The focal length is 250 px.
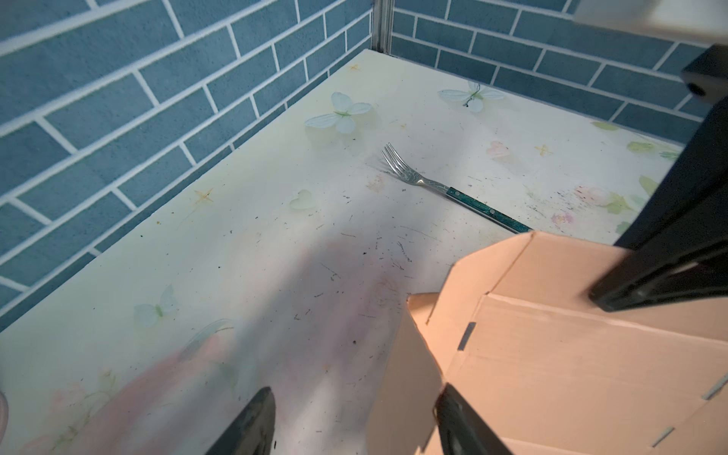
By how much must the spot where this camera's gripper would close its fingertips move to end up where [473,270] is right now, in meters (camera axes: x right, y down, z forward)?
(0.052, -0.042, 0.015)

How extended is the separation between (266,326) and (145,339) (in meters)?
0.122

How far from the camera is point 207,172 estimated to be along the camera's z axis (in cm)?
37.5

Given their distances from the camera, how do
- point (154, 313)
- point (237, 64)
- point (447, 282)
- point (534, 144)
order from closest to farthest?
point (447, 282) < point (154, 313) < point (237, 64) < point (534, 144)

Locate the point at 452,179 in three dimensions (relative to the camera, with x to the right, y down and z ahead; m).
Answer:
(0.138, -0.090, 0.358)

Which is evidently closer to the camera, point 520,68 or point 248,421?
point 248,421

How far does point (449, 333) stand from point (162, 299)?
11.76 inches

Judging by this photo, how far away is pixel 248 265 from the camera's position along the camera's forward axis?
0.977 feet

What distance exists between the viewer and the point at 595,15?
0.398 metres

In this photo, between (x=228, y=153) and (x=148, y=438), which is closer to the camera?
(x=148, y=438)

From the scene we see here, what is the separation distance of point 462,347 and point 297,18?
489 mm

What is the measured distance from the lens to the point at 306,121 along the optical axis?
1.418ft

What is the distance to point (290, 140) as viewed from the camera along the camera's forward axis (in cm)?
40.8

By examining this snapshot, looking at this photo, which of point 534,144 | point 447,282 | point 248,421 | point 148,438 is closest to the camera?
point 248,421

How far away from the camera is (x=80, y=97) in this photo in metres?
0.245

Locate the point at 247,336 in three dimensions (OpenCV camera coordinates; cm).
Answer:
(-10.7, 8.3, 25.8)

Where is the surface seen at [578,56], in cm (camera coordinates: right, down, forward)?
(38.3, -30.7, 43.8)

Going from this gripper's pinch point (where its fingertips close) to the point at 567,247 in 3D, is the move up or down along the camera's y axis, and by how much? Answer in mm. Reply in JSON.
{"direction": "up", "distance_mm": 51}

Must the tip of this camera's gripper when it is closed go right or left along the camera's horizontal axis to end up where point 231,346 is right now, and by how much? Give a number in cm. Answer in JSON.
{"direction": "left", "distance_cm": 12.0}

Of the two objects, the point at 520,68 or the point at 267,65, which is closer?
the point at 267,65

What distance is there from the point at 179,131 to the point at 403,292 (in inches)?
13.37

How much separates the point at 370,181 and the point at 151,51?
0.907 ft

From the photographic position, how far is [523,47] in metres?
0.470

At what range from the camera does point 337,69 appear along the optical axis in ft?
1.750

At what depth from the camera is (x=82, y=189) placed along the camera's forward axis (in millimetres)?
275

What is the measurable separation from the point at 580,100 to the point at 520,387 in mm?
564

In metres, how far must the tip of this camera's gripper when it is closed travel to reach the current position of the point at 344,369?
0.157
